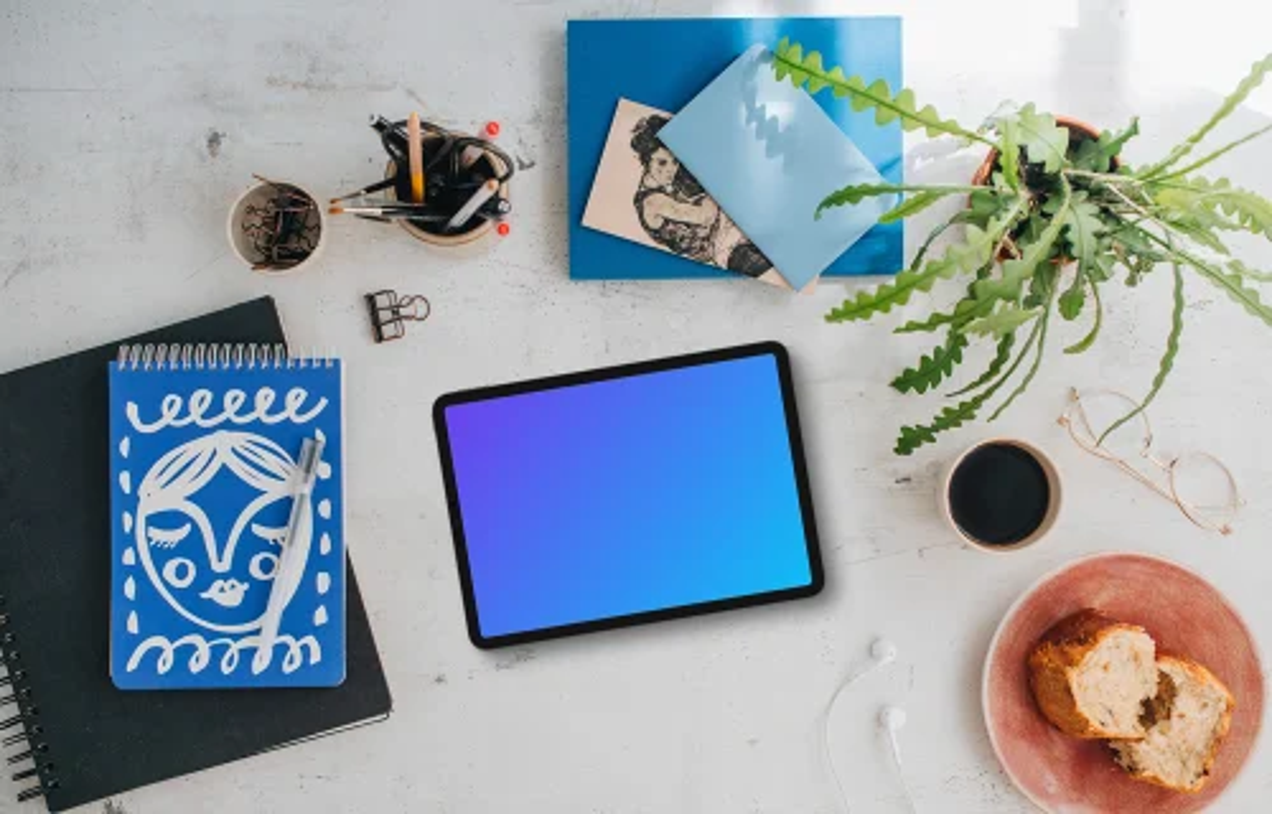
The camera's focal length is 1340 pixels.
depth of the white pen on notebook @ [288, 555] -> Around 88.6 cm.
I need the actual distance from the blue craft paper @ [677, 82] to the spot at pixel [339, 169], not the on-screen one. -> That's roughly 23.4 cm.
Where along the depth axis is the eyeglasses @ [1135, 443], counting from the camera? -> The eyeglasses @ [1135, 443] sits about 90.4 cm away.
How distant is the blue notebook @ [225, 517] from the white pen on notebook @ [288, 555]? -> Just about 5.0 cm.
Taking depth into account, what's the distance between the tablet @ [627, 497] and the eyeglasses @ [1135, 443]? -> They're about 34.4 cm apart.
